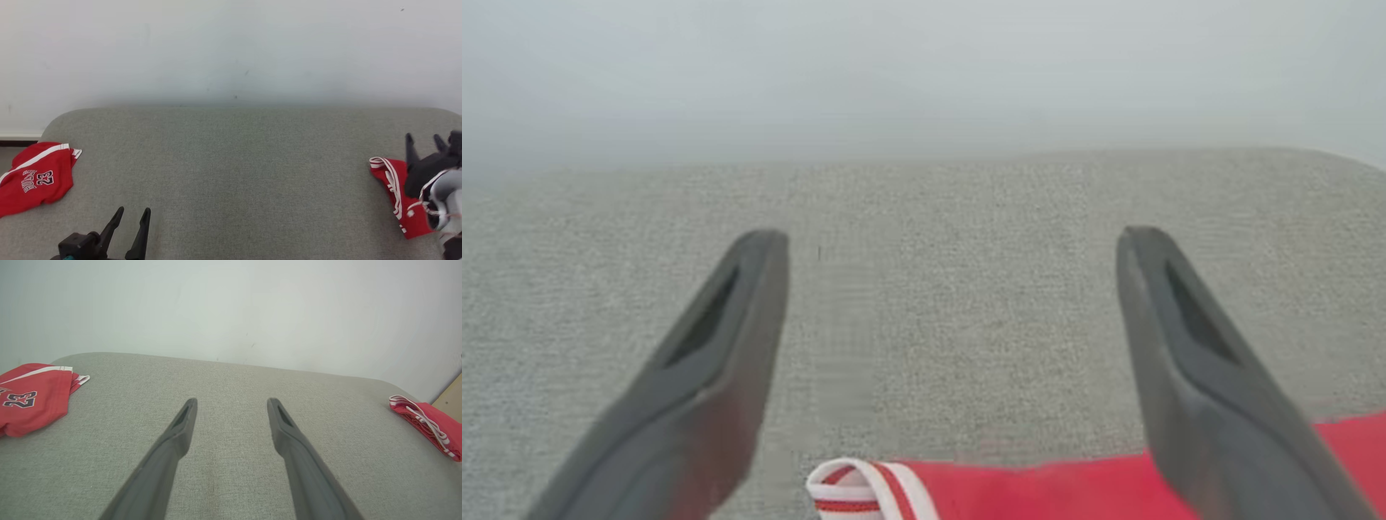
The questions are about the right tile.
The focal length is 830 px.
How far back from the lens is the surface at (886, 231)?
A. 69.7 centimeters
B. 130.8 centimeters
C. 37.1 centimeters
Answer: C.
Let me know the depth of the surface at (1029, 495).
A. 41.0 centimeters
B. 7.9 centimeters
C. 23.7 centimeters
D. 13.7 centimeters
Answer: C.
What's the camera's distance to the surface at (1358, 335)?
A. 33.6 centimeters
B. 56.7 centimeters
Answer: A.
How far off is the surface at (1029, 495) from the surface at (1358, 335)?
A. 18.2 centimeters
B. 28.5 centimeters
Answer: A.
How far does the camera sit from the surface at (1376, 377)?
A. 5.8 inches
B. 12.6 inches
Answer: B.
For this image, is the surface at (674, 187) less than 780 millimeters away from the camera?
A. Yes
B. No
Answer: A.
